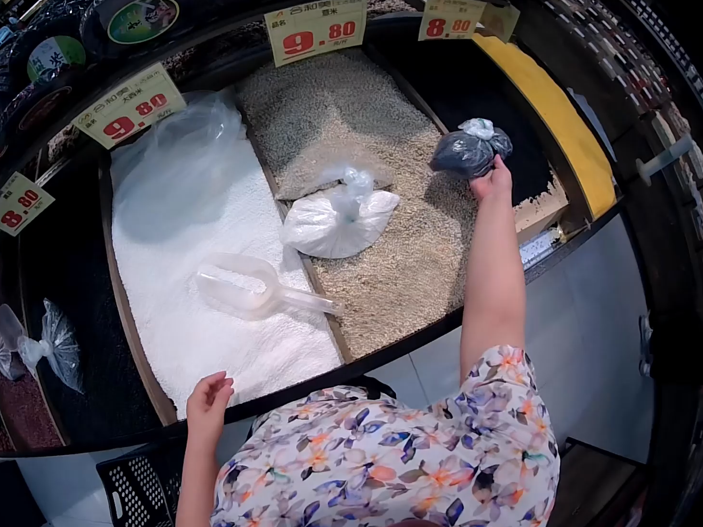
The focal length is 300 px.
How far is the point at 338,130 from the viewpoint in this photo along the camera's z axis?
0.587m

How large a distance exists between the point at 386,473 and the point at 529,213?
2.336 ft

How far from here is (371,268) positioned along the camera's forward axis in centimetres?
55.0

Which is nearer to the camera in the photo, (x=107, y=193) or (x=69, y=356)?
(x=69, y=356)

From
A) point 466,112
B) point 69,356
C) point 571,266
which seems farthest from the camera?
point 571,266

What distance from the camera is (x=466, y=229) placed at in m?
0.598

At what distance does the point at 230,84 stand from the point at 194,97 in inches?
7.82

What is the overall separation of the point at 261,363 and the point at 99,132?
0.596 m

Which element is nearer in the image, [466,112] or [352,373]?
[352,373]

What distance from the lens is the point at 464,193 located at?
2.039ft

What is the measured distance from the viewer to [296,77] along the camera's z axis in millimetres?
587

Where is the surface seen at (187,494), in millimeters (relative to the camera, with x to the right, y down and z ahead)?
(-219, 332, 273)

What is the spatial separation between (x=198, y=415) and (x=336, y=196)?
38.2cm

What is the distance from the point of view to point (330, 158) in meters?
0.501

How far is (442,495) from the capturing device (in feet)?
0.577

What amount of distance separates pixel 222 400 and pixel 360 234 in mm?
358

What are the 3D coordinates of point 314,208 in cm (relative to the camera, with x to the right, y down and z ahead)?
(-6.1, -9.2, 48.7)

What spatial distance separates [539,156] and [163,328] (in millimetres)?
1084

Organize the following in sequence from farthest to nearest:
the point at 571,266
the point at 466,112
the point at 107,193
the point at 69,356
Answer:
the point at 571,266 > the point at 466,112 > the point at 107,193 > the point at 69,356

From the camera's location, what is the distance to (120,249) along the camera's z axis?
0.513 meters

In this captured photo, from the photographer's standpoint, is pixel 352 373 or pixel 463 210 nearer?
pixel 352 373

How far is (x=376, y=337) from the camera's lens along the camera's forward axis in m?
0.556

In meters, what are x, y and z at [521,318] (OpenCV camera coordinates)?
(0.245, 0.072, 0.362)
